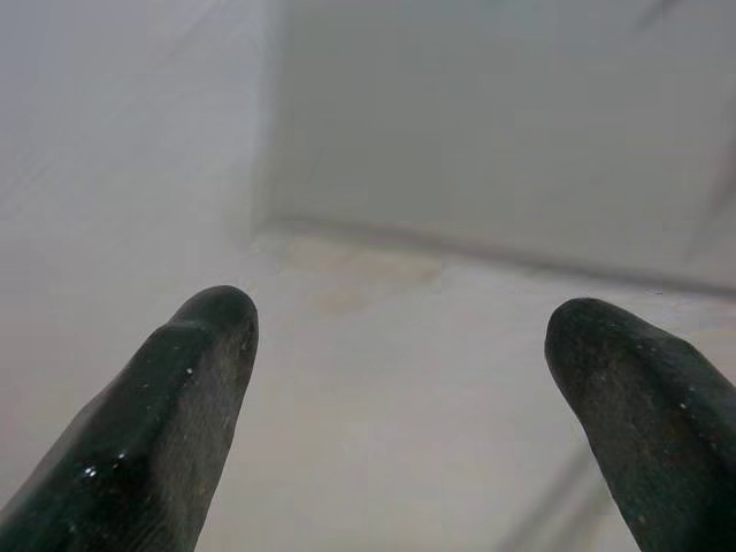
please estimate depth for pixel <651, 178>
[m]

It's 0.222 meters away.

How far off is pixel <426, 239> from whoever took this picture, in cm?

The depth is 23.7 centimeters.

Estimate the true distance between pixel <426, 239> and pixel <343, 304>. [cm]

Roughly 5.7 centimeters.

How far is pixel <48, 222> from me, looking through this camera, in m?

Estimated at 0.229 meters.

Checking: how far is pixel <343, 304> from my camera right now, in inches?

It's 10.1 inches away.

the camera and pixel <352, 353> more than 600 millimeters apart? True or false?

False.

